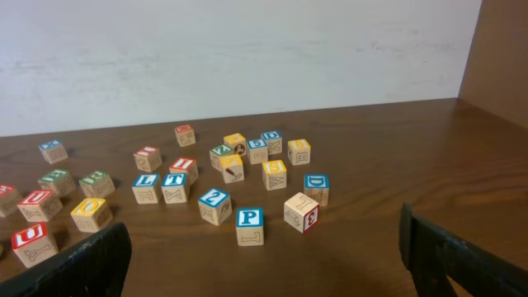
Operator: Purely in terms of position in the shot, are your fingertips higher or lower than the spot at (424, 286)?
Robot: higher
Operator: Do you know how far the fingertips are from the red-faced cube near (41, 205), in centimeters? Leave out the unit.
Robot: 37.7
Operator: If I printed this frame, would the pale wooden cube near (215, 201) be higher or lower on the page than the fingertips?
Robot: higher
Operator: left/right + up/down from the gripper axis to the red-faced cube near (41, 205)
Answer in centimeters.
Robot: 28.4 to the left, then 13.9 down
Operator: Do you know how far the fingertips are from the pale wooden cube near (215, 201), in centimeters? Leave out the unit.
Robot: 24.0
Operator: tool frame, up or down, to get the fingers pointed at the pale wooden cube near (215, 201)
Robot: down
